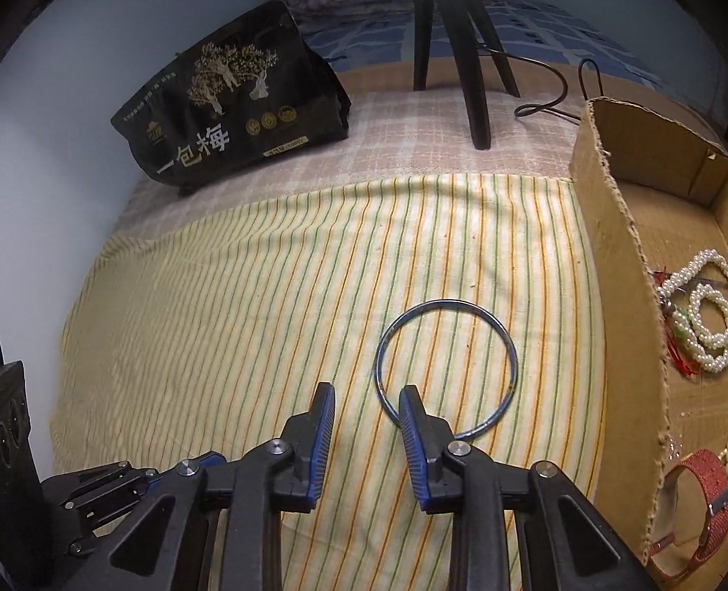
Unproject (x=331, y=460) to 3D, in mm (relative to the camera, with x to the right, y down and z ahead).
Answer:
(-16, 81, 128)

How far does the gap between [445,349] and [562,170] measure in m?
0.158

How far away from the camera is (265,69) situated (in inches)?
7.14

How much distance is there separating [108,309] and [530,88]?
0.532 m

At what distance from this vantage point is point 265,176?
0.830 ft

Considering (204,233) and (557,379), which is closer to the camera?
(557,379)

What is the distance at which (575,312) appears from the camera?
0.123 metres

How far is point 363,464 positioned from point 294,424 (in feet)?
0.174

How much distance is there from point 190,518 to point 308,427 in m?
0.050

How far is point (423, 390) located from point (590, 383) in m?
0.084

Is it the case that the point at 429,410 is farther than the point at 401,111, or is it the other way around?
the point at 401,111

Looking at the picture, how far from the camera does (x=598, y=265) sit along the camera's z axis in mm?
120

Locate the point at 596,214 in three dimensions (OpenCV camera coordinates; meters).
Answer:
(0.115, -0.042, 0.109)

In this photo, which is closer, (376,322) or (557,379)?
(557,379)

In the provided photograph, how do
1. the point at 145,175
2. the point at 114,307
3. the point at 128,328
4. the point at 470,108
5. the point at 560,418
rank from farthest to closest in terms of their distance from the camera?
the point at 145,175 > the point at 114,307 > the point at 128,328 > the point at 470,108 > the point at 560,418

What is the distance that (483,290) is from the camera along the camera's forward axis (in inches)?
5.67

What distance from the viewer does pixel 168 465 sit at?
151 mm

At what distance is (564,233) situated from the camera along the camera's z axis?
143 mm

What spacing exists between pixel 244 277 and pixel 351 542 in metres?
0.179

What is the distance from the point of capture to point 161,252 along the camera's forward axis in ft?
0.826

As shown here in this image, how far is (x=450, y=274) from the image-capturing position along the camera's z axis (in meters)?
0.154

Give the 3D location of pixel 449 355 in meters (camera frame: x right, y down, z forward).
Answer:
(0.041, 0.028, 0.135)

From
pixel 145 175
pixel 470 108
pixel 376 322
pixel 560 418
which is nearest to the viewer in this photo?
pixel 560 418
